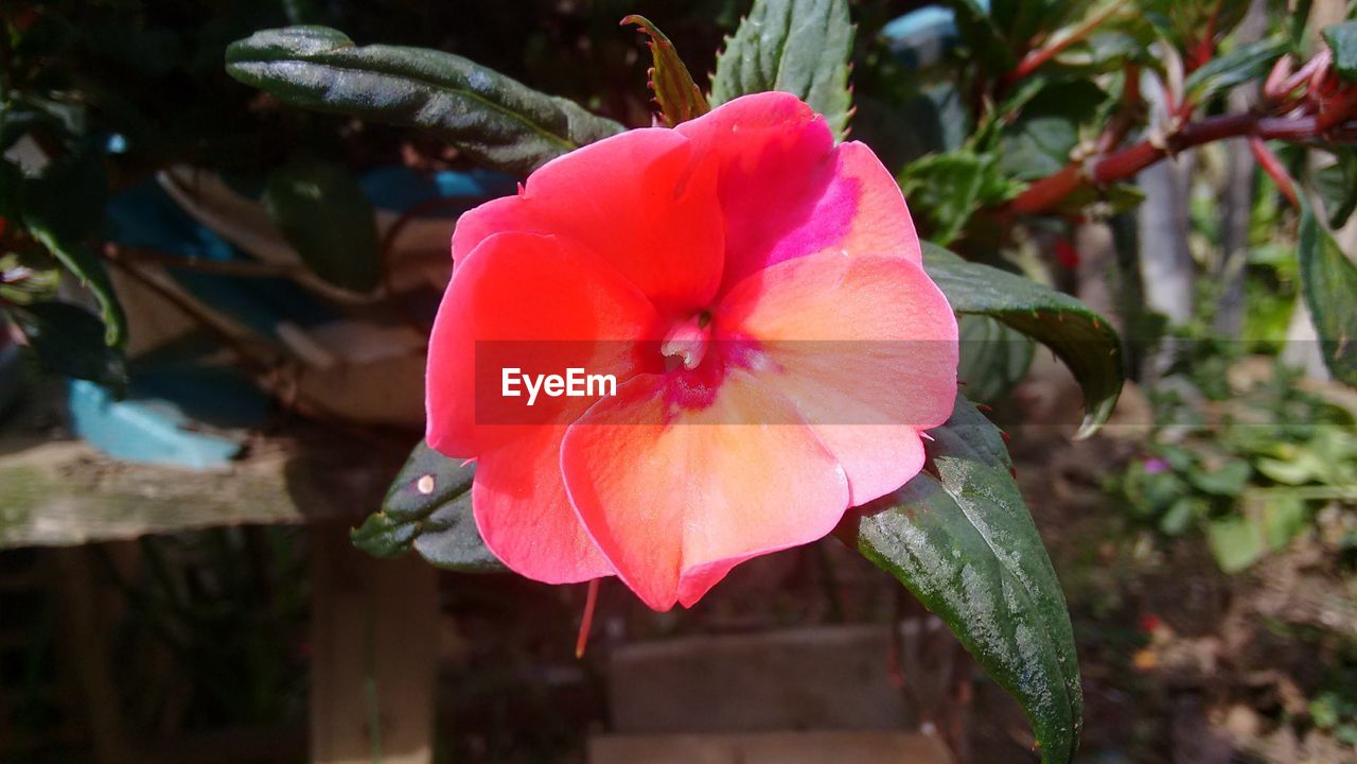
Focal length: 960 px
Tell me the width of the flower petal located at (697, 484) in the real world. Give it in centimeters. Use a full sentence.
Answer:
The real width of the flower petal located at (697, 484) is roughly 3.1 cm.
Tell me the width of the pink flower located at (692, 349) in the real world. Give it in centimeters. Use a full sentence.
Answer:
The real width of the pink flower located at (692, 349) is roughly 5.6 cm.
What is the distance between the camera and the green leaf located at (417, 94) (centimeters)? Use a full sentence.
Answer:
Relative to the camera, the green leaf located at (417, 94) sits at a depth of 12.4 cm.
